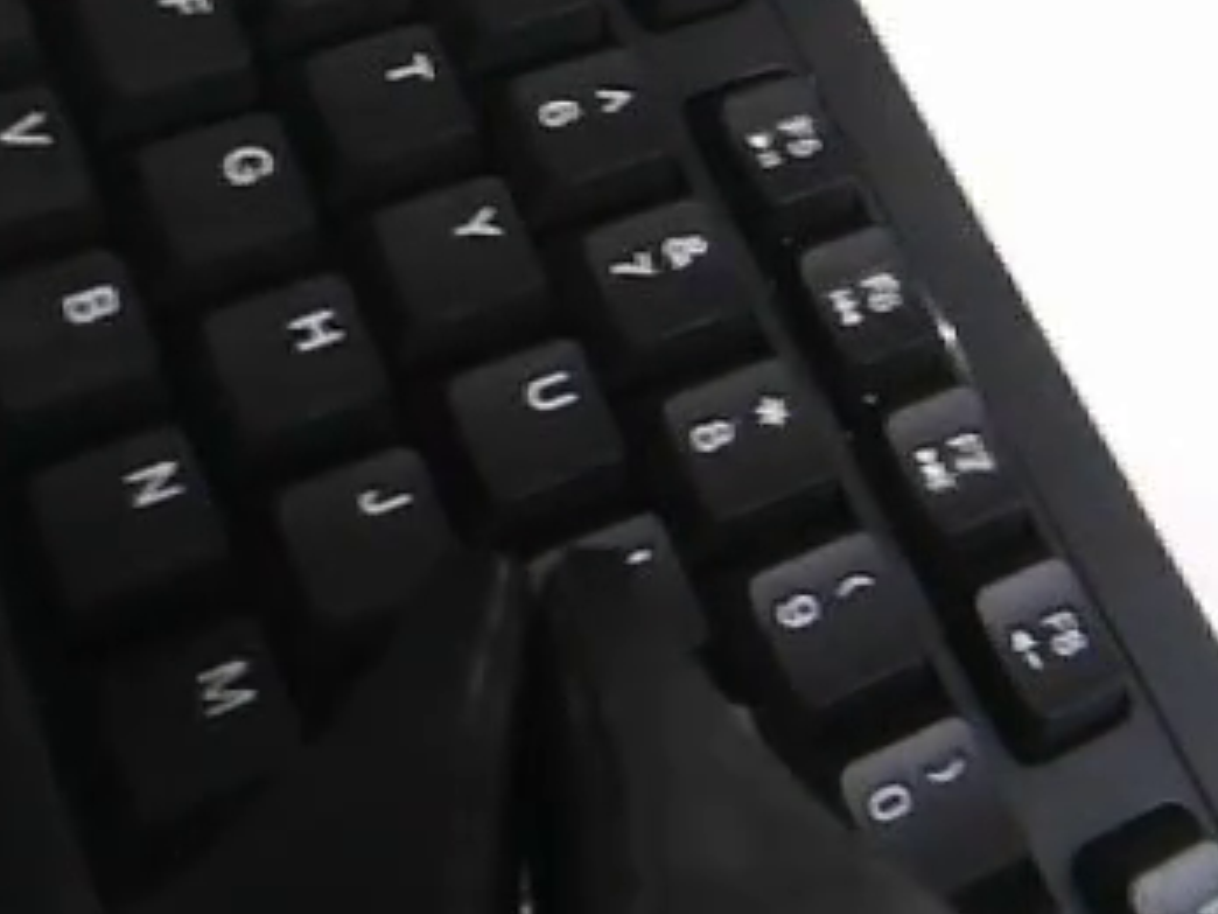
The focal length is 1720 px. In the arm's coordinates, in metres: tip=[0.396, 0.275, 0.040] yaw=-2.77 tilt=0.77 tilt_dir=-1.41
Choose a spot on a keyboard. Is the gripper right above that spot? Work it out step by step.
Keyboard: at (148, 82)
Where the gripper would land: (443, 812)
Gap right in the image ≈ -0.031 m
Gap up in the image ≈ 0.068 m
Image right, in the arm's axes = (cos(yaw), sin(yaw)) = (cos(-2.77), sin(-2.77)) = (-0.932, -0.363)
Image up, in the arm's axes = (-sin(yaw), cos(yaw)) = (0.363, -0.932)
Move = gap right × image right + gap up × image up = -0.031 × (-0.932, -0.363) + 0.068 × (0.363, -0.932) = (0.054, -0.052) m
Goal = tip + move = (0.396, 0.275) + (0.054, -0.052) = (0.450, 0.223) m
Distance to move = √(0.054² + (-0.052)²) = 0.075 m
Lined up (within 0.02 m)? 0.075 ≥ 0.02, so no
